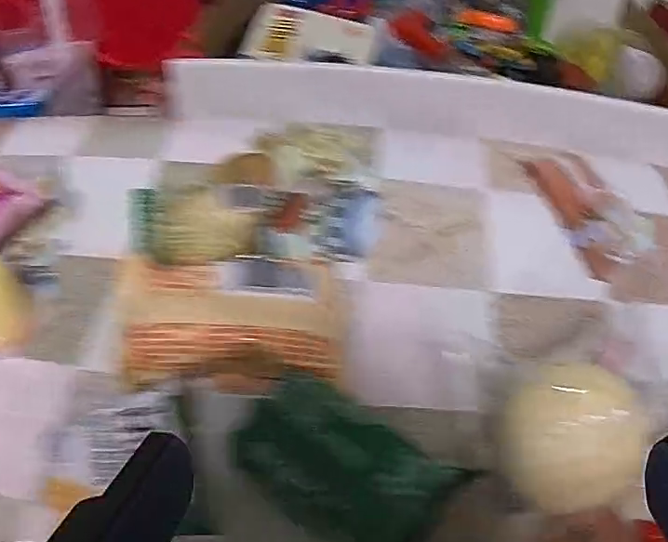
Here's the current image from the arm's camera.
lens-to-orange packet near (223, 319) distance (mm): 207
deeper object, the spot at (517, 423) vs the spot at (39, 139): spot at (39, 139)
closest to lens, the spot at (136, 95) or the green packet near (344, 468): green packet near (344, 468)
